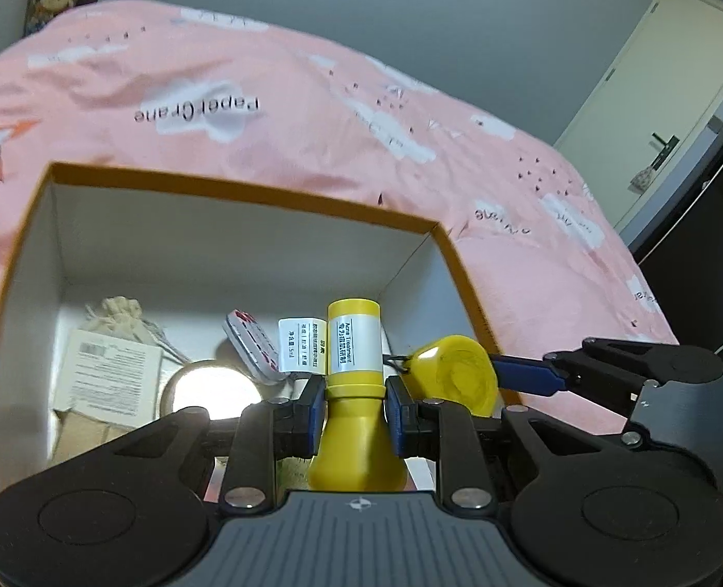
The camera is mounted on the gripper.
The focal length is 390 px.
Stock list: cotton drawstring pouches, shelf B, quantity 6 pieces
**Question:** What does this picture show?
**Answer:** A black gripper holds a yellow container with a white label over an open white box of small items.

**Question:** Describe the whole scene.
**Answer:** An open white box with brown edges holds several small items, and a black gripper in front has a yellow container between its jaws. Behind the box is pink printed fabric with white patches and lettering. A grey wall and a pale door with a dark handle are in the background.

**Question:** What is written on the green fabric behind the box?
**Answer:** The fabric is pink; it says "PaperCrane".

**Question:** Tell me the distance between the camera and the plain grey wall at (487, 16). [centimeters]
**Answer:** Around 160.1 cm

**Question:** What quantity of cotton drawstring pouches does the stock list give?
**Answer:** 6 pieces

